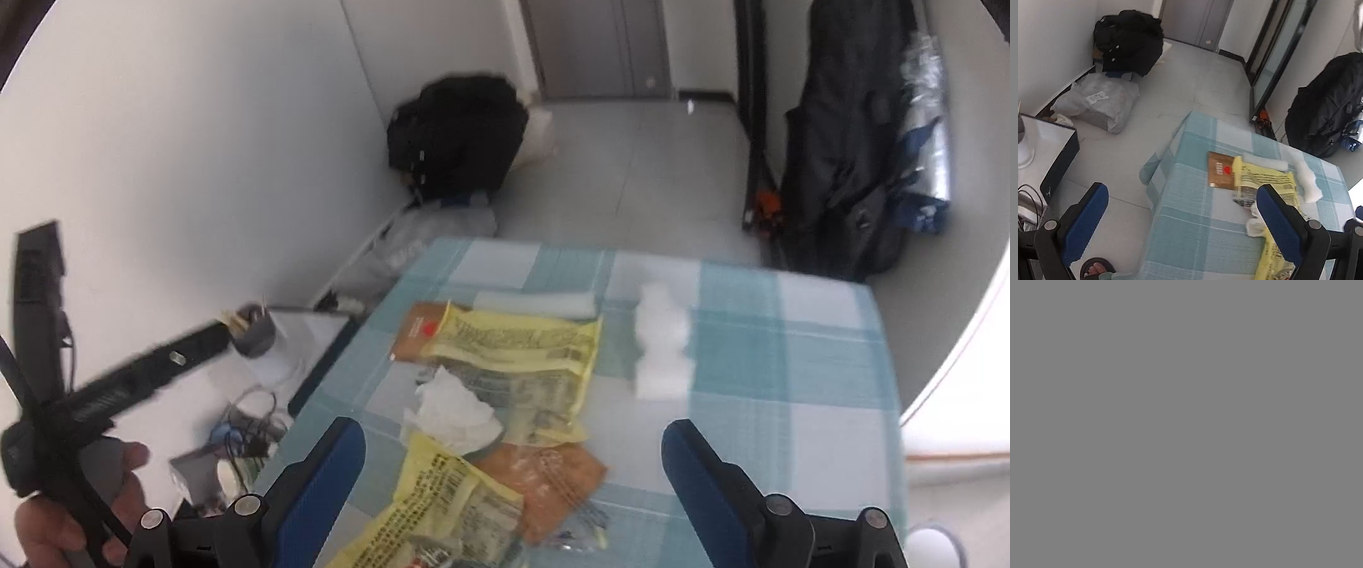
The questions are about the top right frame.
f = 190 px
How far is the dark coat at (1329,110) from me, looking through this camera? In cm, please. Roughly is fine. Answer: Looks like 49cm.
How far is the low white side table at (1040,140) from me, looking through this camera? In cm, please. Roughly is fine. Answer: Looks like 52cm.
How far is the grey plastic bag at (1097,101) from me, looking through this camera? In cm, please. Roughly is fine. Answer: Looks like 75cm.
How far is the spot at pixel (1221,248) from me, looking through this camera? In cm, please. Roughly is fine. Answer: Looks like 20cm.
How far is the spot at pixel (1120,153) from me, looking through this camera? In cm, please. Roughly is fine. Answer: Looks like 76cm.
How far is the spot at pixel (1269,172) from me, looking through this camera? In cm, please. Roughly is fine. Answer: Looks like 30cm.
